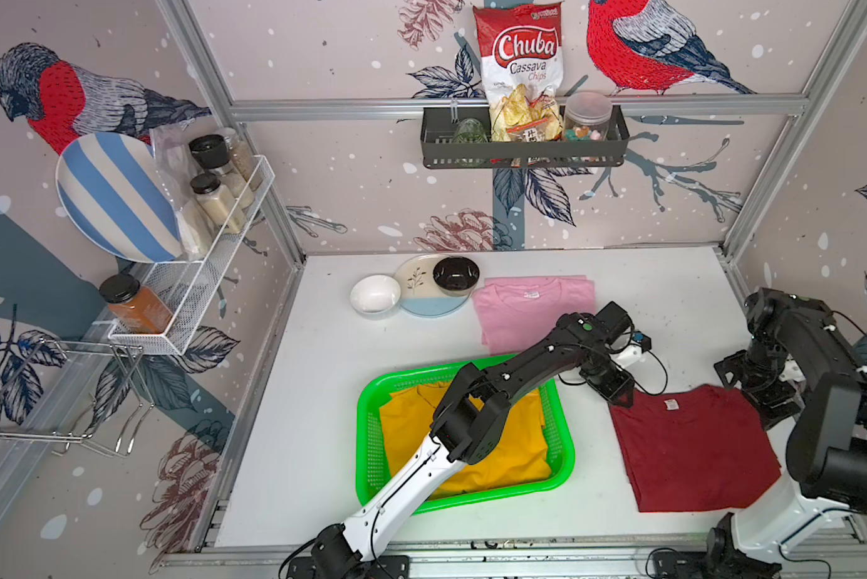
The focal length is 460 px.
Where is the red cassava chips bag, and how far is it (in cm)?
(521, 61), 80.9 cm
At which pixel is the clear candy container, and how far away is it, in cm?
(589, 113), 83.2 cm
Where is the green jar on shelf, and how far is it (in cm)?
(470, 128), 92.0 cm
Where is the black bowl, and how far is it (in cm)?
(456, 275), 114.4 cm
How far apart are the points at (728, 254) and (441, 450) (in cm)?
100.2
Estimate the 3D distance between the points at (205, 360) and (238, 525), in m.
0.316
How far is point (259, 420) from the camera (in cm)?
94.2
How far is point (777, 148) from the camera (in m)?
1.030
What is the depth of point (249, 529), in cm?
80.3
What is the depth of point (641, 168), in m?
1.125
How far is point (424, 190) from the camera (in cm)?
114.4
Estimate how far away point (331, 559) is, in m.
0.657
